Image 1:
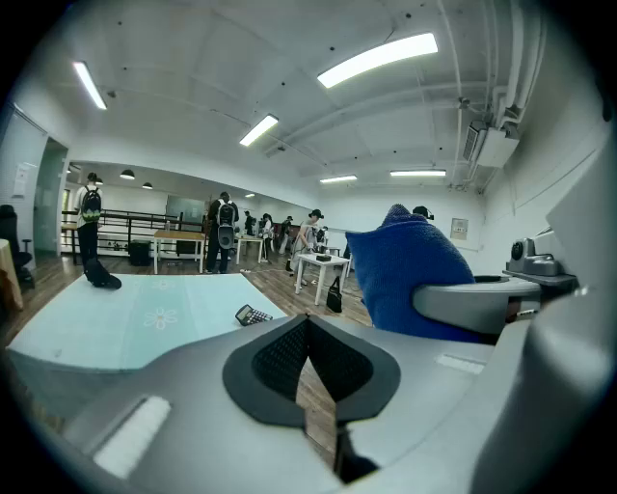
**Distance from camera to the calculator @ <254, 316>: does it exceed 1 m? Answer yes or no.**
no

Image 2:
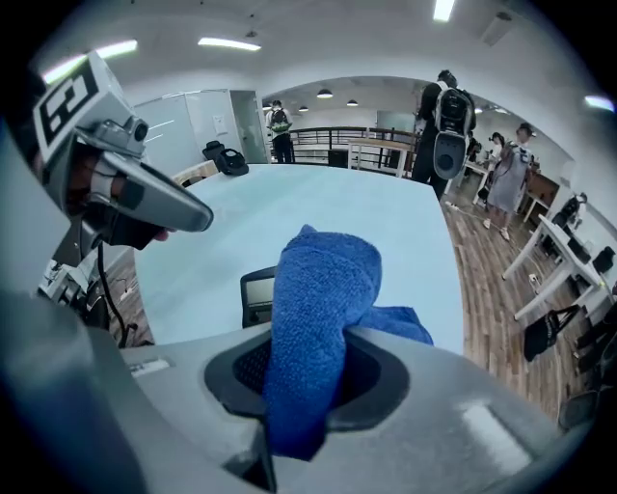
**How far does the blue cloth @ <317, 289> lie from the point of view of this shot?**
approximately 0.07 m

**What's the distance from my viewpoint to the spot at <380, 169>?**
approximately 2.92 m

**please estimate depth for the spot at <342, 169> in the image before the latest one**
approximately 4.21 m

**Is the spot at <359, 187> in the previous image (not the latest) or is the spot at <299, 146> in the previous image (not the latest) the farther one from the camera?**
the spot at <359, 187> in the previous image (not the latest)

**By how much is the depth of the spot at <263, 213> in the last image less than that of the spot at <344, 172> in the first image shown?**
3.99 m

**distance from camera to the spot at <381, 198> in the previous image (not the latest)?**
approximately 4.38 m

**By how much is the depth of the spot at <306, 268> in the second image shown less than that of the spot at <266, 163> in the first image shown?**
4.06 m

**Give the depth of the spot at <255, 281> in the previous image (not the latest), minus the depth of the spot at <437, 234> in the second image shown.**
2.64 m

